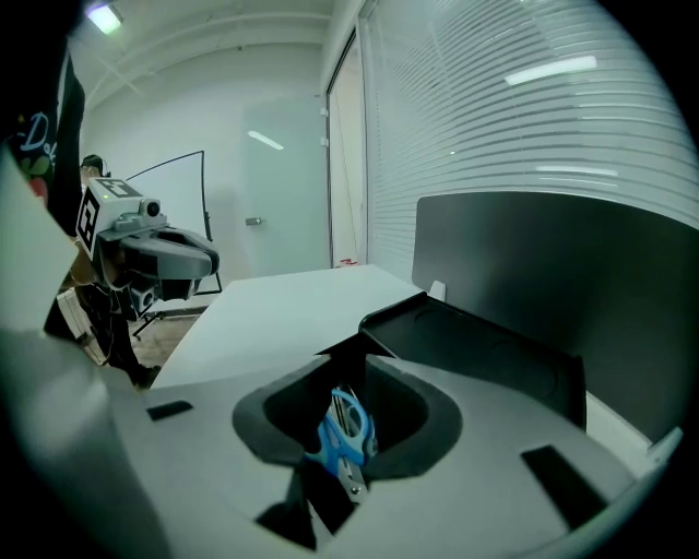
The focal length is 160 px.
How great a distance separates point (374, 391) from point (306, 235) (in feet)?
5.580

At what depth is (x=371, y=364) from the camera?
0.092 m

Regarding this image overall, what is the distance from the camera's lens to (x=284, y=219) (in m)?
1.563

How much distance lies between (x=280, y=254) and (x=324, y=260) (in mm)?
485

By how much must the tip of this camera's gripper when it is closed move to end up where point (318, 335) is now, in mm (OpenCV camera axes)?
(-48, 56, 183)

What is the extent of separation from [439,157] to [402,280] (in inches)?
15.08

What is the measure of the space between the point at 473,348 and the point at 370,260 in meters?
0.651

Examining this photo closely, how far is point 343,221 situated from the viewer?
5.371 feet

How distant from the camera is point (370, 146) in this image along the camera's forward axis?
0.614m

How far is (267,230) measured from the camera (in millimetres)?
1566

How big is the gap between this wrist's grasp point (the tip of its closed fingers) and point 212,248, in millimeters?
160

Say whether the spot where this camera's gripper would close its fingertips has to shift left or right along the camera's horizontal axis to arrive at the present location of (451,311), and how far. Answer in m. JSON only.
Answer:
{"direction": "right", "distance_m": 0.159}

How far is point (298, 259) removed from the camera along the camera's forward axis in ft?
5.664

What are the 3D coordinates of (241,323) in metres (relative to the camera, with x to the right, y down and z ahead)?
(-0.230, 0.103, 0.313)

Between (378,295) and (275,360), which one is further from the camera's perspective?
(378,295)

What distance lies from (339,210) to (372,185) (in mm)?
992

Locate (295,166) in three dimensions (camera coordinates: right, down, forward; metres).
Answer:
(-0.516, -1.072, 1.395)

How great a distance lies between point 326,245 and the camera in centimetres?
171.4

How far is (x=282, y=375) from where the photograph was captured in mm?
70

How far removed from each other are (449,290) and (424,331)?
20.4cm

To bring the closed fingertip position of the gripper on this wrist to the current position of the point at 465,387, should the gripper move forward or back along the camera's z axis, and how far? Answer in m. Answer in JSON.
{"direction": "back", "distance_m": 0.053}

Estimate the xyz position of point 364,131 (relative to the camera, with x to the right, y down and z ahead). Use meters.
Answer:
(0.074, -0.676, 0.621)

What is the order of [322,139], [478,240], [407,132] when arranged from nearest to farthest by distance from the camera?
[478,240] < [407,132] < [322,139]

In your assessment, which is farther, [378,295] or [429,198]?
[378,295]

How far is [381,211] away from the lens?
24.83 inches

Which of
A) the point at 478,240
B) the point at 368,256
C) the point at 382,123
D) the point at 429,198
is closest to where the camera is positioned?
the point at 478,240

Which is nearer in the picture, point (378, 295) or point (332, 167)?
point (378, 295)
